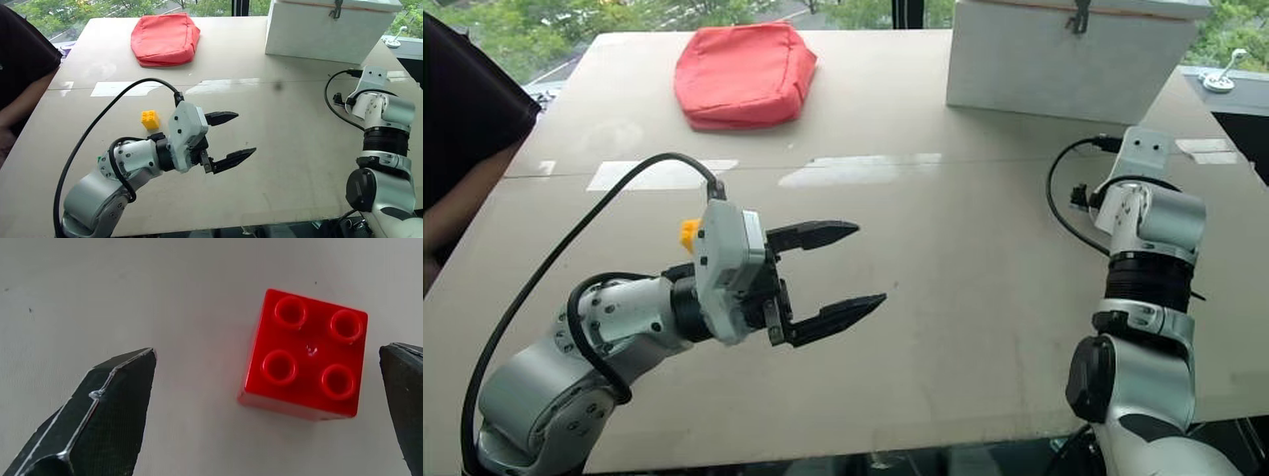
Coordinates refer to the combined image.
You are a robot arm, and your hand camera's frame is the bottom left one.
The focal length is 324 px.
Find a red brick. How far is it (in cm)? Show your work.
Position in the image: (305, 355)
Edges: (254, 346), (362, 371)
Span in the image = √((362 − 254)² + (371 − 346)²) = 111 px
Physical span ≈ 3.2 cm
Depth = focal length × physical span ÷ span in the image = 324 × 3.2 ÷ 111 = 9.3 cm
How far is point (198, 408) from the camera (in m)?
0.112
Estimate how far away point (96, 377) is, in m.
0.072
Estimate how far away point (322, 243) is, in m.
0.138
